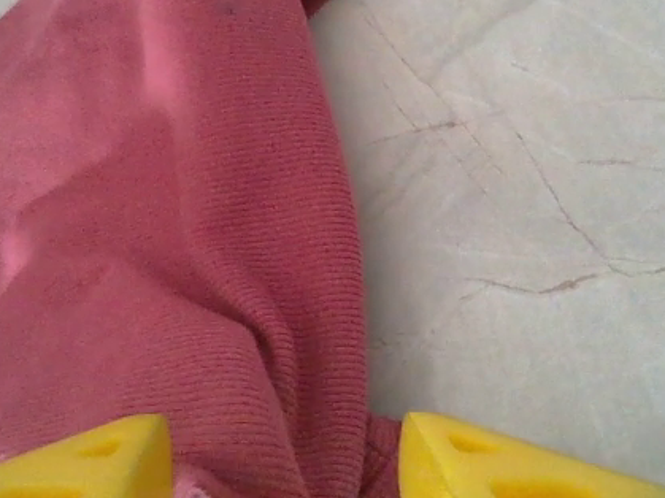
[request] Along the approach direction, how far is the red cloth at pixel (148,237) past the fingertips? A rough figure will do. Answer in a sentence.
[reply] The remaining forward travel before the fingers are even with the red cloth at pixel (148,237) is 0.08 m.
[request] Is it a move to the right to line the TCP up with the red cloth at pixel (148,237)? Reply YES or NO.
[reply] NO
